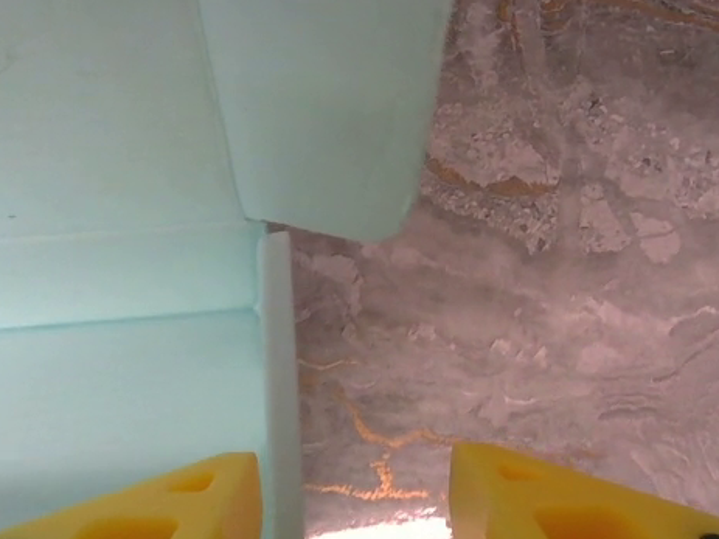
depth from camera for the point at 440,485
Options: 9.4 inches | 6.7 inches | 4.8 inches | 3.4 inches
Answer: 6.7 inches
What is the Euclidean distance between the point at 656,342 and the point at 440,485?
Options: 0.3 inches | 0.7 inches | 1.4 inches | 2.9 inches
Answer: 2.9 inches
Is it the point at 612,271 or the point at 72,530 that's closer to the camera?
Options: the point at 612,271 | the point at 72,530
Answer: the point at 72,530
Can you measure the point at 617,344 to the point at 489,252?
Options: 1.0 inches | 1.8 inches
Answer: 1.8 inches
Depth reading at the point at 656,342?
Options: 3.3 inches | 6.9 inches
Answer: 6.9 inches
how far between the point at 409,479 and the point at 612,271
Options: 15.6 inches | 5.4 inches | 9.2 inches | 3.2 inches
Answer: 3.2 inches
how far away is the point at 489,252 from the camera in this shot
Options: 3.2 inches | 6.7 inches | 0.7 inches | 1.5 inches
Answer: 6.7 inches
